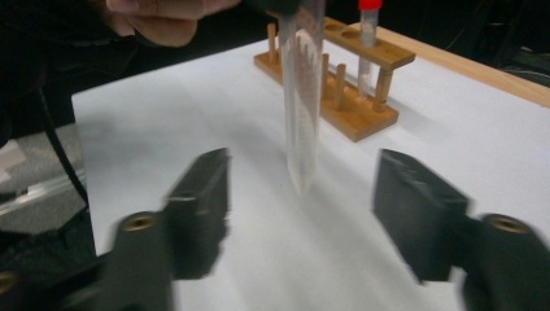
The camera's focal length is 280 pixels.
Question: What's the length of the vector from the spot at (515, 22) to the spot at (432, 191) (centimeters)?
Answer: 165.8 centimeters.

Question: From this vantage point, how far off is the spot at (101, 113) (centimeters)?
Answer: 38.9 centimeters.

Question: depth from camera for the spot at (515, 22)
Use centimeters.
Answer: 123.6 centimeters.

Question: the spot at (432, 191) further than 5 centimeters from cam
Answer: Yes.

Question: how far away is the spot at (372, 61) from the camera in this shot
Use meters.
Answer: 0.286 meters.

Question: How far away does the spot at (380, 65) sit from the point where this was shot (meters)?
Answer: 0.281 meters.

